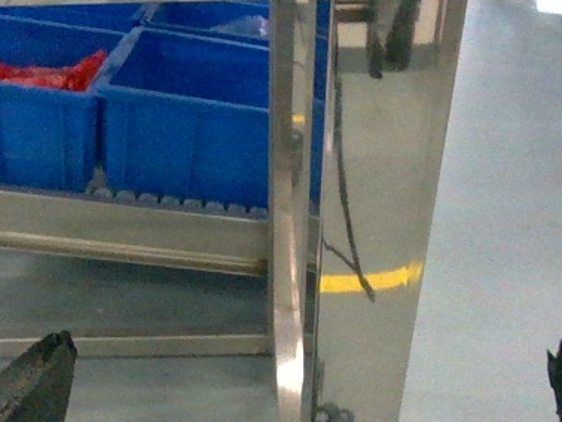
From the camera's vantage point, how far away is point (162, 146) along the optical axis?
2.952 ft

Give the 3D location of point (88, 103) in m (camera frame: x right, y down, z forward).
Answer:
(-0.277, -0.155, 0.842)

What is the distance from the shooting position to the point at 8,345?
0.95 m

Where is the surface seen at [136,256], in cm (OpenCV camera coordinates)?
(-23.0, 7.2, 93.4)

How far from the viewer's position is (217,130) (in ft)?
2.92

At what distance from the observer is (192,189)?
94.6 cm

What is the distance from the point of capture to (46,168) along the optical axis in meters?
0.90

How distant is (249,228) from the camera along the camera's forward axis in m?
0.92

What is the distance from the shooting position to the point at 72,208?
0.89 metres

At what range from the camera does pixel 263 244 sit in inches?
36.91

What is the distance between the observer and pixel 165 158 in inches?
35.91
